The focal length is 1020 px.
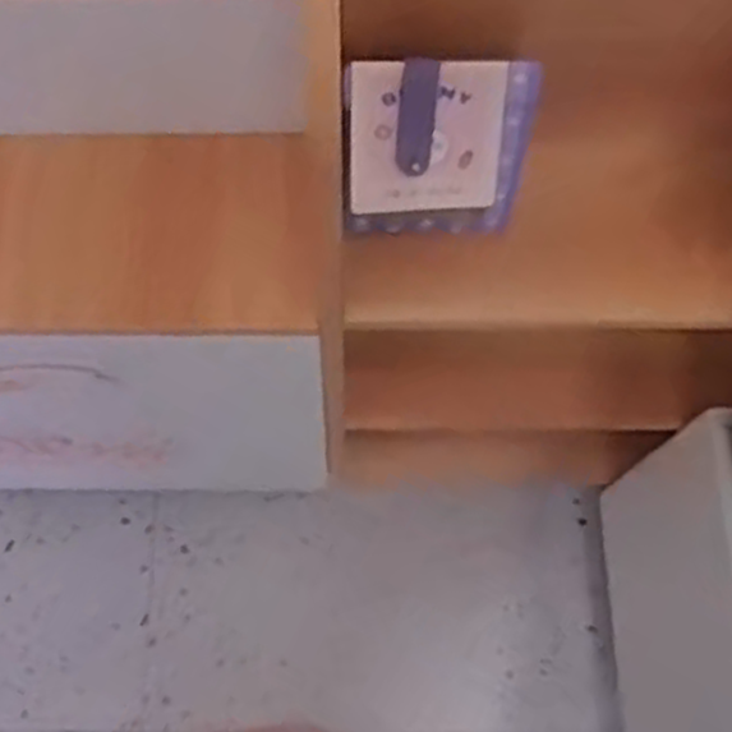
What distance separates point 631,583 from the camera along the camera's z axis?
1.278m

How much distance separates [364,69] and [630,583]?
89.4 centimetres

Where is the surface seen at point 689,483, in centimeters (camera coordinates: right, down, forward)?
(37.8, 13.4, 125.2)

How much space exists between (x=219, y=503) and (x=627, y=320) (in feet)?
2.550

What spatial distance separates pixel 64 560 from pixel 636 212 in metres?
0.945

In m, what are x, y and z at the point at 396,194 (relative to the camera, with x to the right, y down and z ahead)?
(0.018, -0.102, 0.600)

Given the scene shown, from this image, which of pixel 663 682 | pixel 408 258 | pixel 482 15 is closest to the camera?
pixel 482 15

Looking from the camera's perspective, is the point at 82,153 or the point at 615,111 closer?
the point at 615,111

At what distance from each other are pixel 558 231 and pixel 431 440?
2.214 ft

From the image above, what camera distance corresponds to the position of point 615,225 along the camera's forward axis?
0.694 metres

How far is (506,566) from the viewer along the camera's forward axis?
1.331m

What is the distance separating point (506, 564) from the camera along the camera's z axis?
1332 millimetres

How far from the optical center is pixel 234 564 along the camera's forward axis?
133.9 centimetres

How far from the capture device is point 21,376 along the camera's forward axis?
2.557ft

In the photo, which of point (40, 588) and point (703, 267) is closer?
point (703, 267)

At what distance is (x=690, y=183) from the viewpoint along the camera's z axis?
2.215ft

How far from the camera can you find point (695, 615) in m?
1.229

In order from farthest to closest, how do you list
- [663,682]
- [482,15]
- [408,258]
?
[663,682], [408,258], [482,15]

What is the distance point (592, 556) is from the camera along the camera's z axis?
4.271 ft

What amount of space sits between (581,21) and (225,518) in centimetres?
91.2

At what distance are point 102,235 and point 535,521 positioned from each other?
77.3 centimetres

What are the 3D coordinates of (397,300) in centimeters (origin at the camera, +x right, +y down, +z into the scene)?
(2.1, -4.6, 70.0)

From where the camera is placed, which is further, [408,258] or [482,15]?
[408,258]
